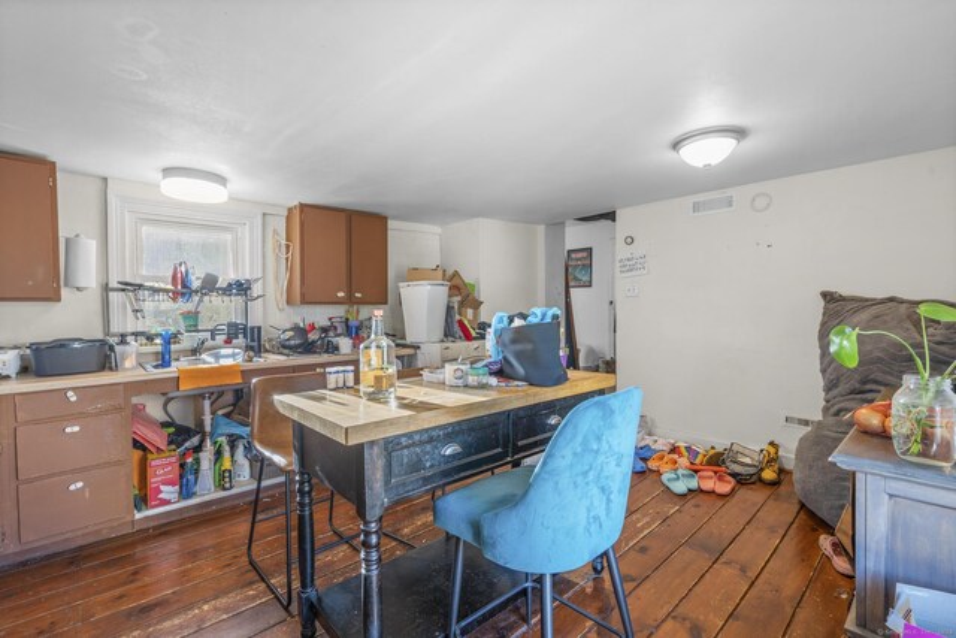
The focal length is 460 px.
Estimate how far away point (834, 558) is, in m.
2.189
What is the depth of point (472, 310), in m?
4.562
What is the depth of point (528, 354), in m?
1.710
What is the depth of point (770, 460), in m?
3.211
